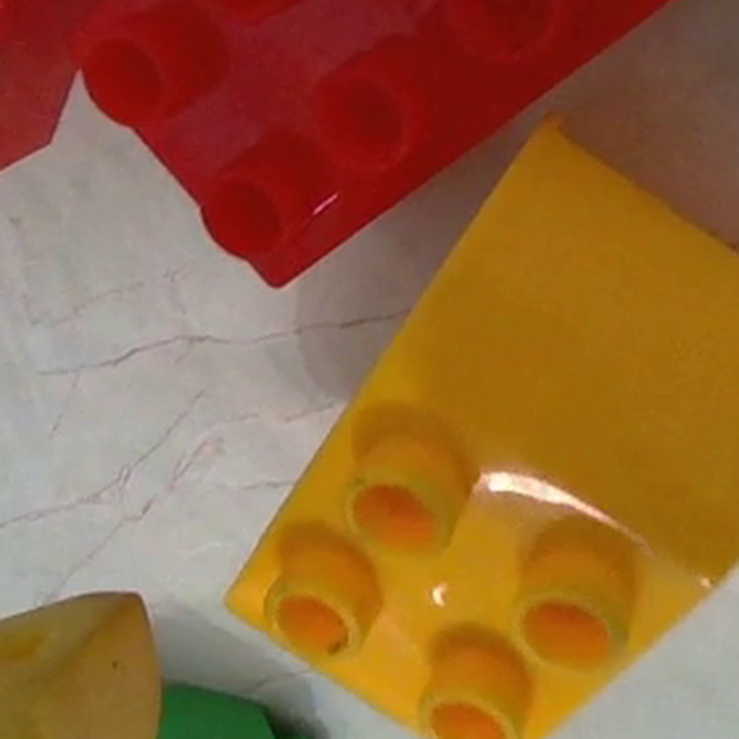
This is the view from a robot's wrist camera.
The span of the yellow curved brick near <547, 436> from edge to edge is 3.3 cm.
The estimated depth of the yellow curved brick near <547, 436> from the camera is 8.5 cm.
